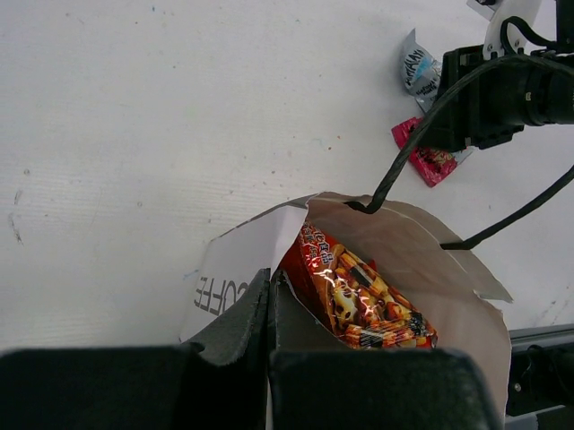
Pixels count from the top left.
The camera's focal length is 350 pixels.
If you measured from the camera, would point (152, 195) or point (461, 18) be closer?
point (152, 195)
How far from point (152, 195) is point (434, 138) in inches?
12.1
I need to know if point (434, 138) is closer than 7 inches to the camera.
no
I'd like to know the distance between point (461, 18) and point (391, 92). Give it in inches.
7.5
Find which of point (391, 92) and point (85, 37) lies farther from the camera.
point (391, 92)
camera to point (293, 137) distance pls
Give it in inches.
15.1
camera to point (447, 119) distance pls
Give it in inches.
14.6
